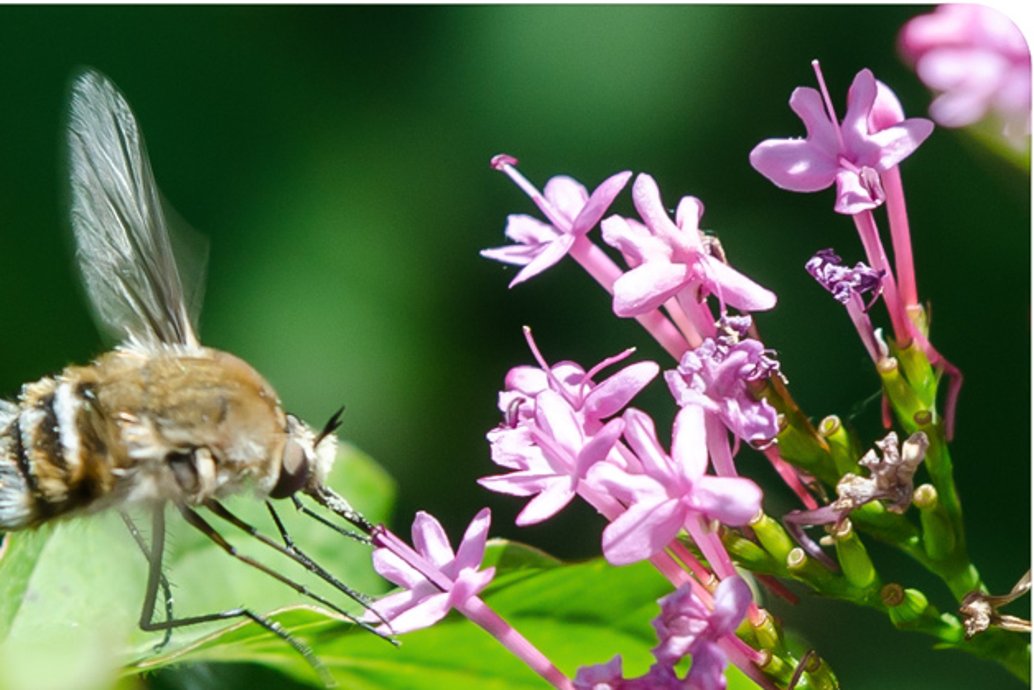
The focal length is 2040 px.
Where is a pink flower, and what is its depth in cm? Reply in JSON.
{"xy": [447, 588], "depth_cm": 6.0}
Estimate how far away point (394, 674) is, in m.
0.065
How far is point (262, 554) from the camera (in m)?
0.071
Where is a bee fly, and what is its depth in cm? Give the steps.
Pixel: (149, 392)
Edge pixels: (74, 81), (218, 620)
Size in the image = sqrt((218 - 74)^2 + (620 - 81)^2) = 558 px
Real size: about 1.9 cm
Distance = focal length * real size / size in the image = 2040 * 1.9 / 558 = 6.9 cm
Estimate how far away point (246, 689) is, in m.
0.078
